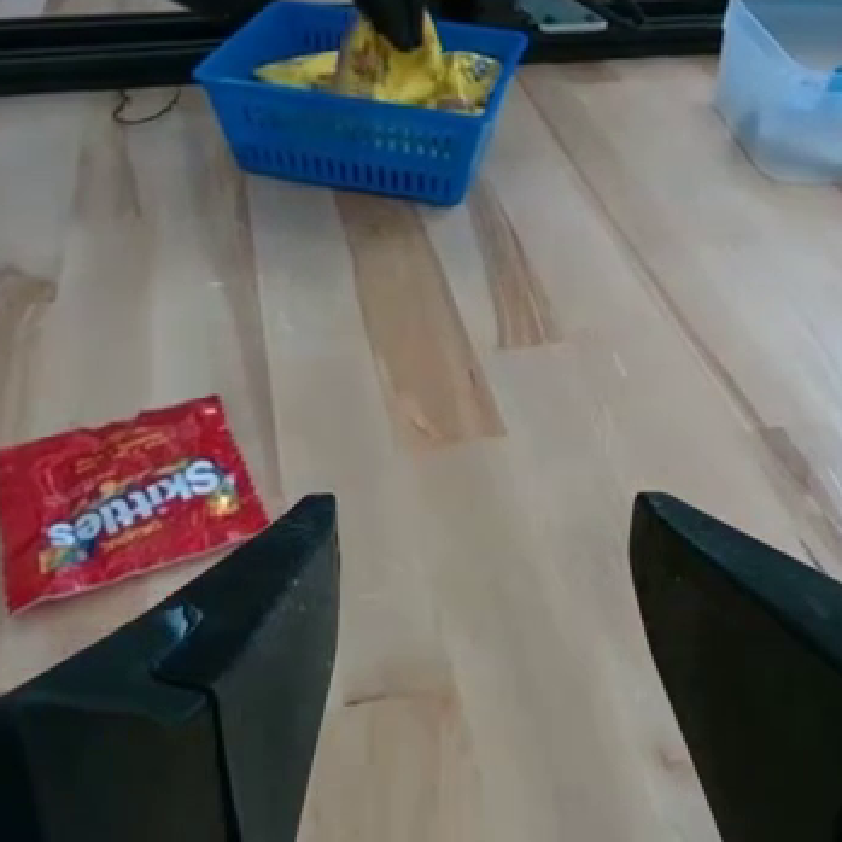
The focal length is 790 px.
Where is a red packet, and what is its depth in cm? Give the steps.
Pixel: (129, 495)
Endpoints: (1, 533), (241, 461)
Apparent size = sqrt((241 - 1)**2 + (533 - 461)**2) = 251 px
Actual size ~ 8.1 cm
Distance from the camera = focal length * actual size / apparent size = 790 * 8.1 / 251 = 25.5 cm
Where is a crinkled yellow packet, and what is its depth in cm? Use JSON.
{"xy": [433, 80], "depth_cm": 40.9}
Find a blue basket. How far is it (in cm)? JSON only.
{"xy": [336, 141], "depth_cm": 40.0}
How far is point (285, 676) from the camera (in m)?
0.074
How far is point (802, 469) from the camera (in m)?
0.298
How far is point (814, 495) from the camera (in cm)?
28.9
